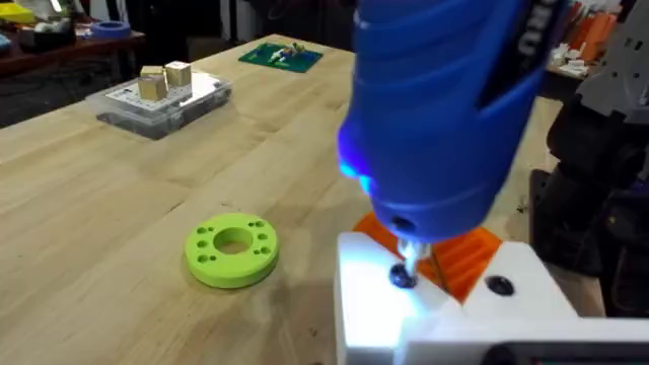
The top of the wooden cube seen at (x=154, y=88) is 7 centimetres above the table.
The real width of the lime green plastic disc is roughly 9 centimetres.
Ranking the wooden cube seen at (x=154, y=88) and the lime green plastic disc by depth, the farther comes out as the wooden cube.
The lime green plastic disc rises 2 centimetres from the table.
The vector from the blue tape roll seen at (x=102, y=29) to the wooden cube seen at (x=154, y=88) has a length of 90 centimetres.
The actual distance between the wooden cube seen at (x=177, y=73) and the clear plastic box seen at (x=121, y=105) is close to 11 centimetres.
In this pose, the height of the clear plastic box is 4 centimetres.
